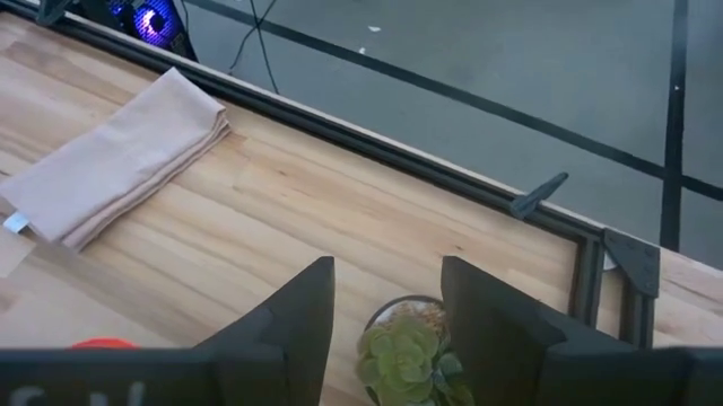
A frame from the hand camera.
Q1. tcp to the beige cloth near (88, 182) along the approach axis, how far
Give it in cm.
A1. 28.4 cm in the pointing direction.

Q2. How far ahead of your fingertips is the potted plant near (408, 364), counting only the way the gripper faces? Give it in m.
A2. Roughly 0.121 m.

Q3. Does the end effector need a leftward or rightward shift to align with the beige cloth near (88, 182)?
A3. Going by the photo, left.

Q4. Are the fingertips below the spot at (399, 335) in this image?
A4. No.

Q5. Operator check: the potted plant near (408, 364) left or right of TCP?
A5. From what I can see, right.

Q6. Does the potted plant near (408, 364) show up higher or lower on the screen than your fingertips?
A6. The potted plant near (408, 364) is lower in the image.

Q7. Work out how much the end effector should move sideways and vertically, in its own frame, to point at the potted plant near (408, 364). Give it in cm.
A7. Move the gripper 2.7 cm right and 15.6 cm down.

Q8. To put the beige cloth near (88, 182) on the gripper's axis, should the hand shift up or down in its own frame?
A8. For pointing at the beige cloth near (88, 182), the required vertical shift in the tool frame is down.

